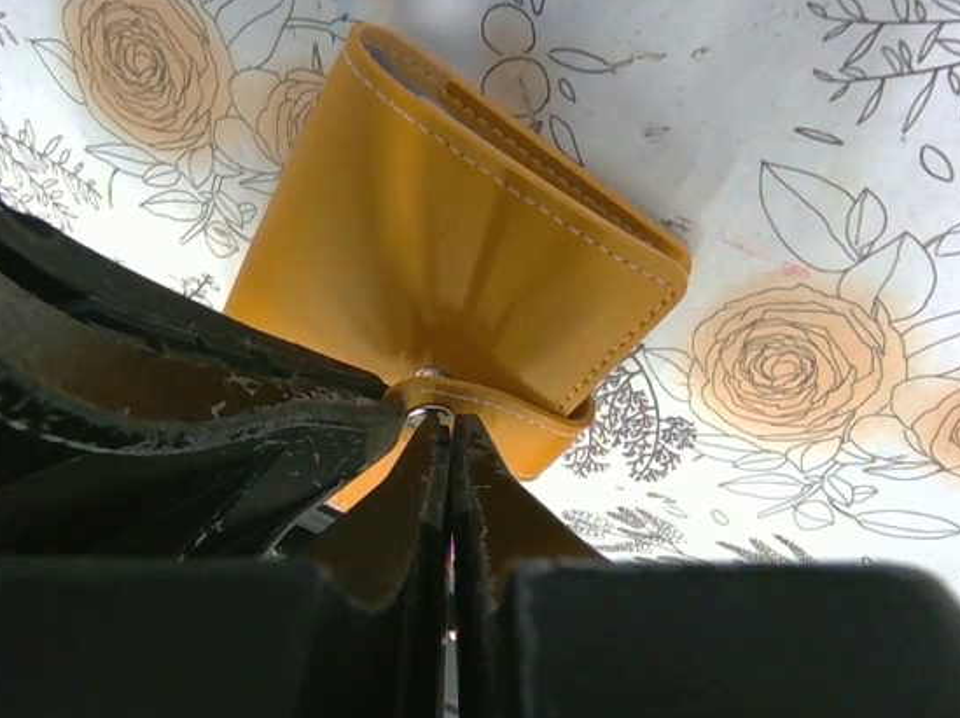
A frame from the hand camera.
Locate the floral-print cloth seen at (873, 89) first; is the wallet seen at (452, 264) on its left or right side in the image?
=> Left.
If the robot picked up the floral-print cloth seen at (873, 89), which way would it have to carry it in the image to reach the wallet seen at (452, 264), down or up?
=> Down.
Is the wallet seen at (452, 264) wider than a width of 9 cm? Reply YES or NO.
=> NO.
